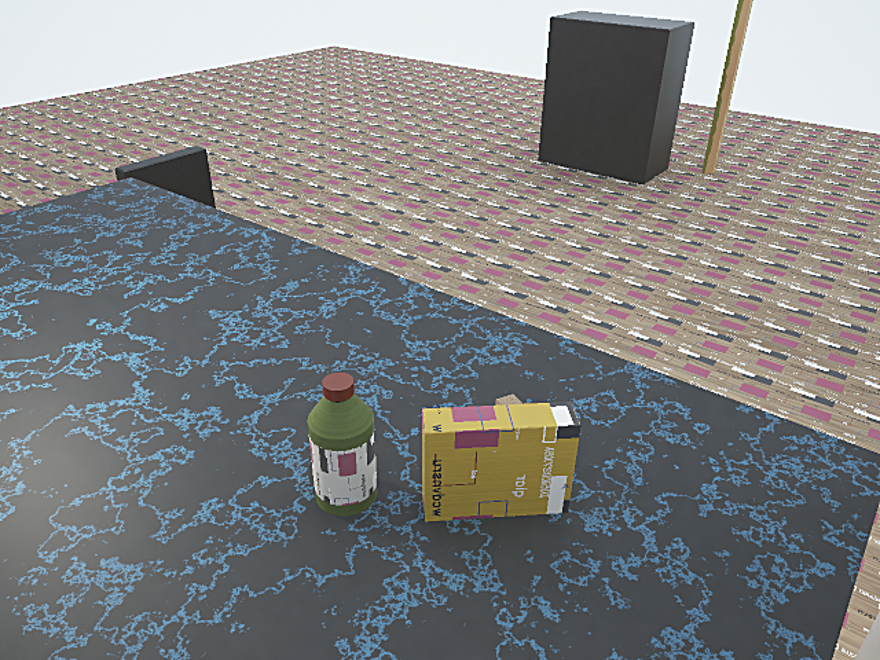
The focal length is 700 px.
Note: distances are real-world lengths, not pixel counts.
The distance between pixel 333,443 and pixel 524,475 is 7.4 inches.
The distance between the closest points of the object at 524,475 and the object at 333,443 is 1.9 inches.
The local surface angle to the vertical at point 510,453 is 0 deg.
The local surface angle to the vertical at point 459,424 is 89 deg.
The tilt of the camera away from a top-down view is 59 deg.
